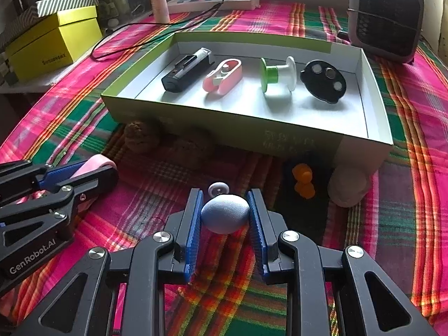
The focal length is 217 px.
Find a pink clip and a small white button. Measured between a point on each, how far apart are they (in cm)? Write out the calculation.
Pink clip: at (222, 77), depth ~ 20.5 cm
Small white button: at (218, 188), depth ~ 12.0 cm
Offset in the image plane ~ 8.8 cm
Depth offset = 20.5 - 12.0 = 8.5 cm
Straight-line distance = sqrt(offset in the image plane**2 + depth offset**2) = sqrt(8.8**2 + 8.5**2) = 12.2 cm
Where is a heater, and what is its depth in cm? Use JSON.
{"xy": [385, 14], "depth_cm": 19.5}
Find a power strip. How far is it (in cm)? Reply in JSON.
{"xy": [214, 1], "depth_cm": 43.0}
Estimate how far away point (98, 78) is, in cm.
28.6
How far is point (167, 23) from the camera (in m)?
0.42
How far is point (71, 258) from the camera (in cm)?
11.3
